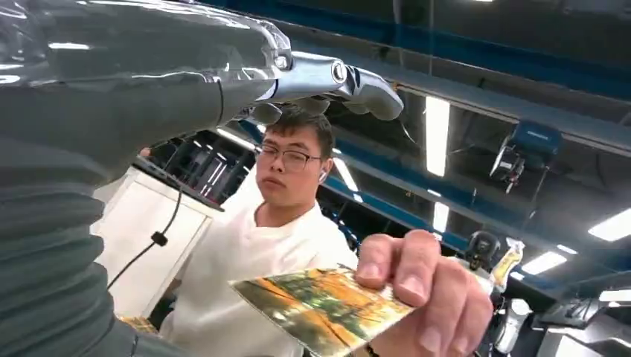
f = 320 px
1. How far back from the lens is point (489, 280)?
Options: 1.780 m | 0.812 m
1.780 m
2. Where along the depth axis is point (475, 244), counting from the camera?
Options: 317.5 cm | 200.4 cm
200.4 cm
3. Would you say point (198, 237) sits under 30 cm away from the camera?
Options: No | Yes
No
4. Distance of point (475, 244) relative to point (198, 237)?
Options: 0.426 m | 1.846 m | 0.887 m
1.846 m
